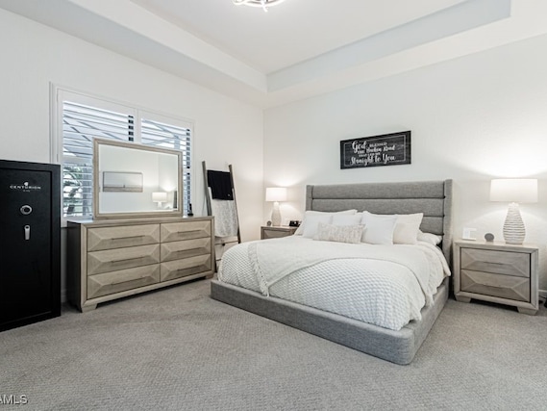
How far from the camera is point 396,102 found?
13.3 ft

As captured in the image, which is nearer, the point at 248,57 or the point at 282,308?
the point at 282,308

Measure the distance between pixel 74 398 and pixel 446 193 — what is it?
3916 millimetres

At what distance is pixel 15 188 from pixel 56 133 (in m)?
0.81

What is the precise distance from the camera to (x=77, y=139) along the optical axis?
124 inches

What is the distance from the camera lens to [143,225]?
328 centimetres

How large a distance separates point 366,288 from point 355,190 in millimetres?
2315

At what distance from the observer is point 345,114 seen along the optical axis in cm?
453

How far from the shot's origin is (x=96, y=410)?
1.52 meters

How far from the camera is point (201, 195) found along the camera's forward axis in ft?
14.7

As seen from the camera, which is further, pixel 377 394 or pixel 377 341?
pixel 377 341

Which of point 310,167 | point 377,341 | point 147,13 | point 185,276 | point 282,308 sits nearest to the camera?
point 377,341

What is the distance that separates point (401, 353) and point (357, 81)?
144 inches

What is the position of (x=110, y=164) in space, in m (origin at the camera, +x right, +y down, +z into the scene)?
(-1.89, -0.48, 3.33)

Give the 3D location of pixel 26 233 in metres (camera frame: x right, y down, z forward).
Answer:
(-2.16, 0.24, 2.51)

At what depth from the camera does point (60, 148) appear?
3032 millimetres

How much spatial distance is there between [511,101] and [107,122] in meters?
4.61

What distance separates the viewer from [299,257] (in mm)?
2598

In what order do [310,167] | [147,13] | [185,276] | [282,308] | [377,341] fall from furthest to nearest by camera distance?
[310,167] → [185,276] → [147,13] → [282,308] → [377,341]

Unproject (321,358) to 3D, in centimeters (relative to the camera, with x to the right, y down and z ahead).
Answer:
(33, 106, 204)

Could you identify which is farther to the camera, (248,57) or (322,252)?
(248,57)

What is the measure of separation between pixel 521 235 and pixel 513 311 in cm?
77

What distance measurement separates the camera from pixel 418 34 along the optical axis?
3278 mm
